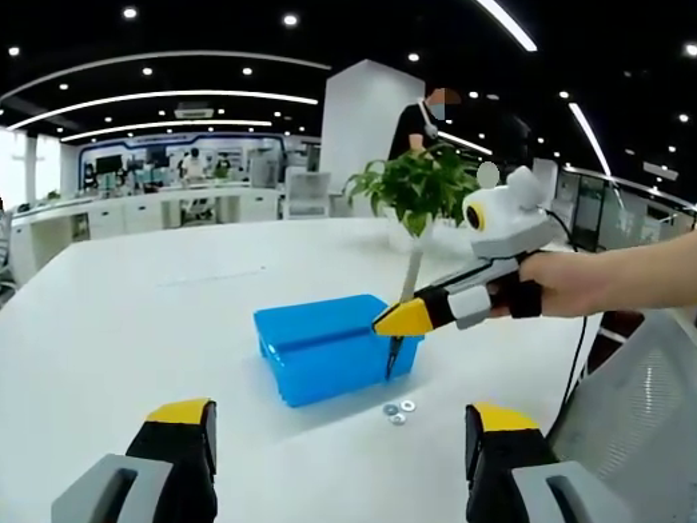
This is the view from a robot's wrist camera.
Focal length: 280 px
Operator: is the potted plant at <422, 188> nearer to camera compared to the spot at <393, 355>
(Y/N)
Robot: N
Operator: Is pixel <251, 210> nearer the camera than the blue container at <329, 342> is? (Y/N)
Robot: N
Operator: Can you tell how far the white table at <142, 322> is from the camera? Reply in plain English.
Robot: The depth at the white table at <142, 322> is 0.338m.
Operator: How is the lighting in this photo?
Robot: Bright, from indoor ceiling lights
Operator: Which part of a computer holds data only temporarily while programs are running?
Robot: RAM
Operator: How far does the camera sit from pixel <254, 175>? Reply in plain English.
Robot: The distance from the camera to pixel <254, 175> is 3.226m.
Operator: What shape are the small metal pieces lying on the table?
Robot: They are round and flat, like little rings.
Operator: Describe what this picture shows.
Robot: A hand holds a white, black and yellow gripper beside a blue plastic bin on a white table, with small metal rings in front of it and a leafy plant and an office behind.
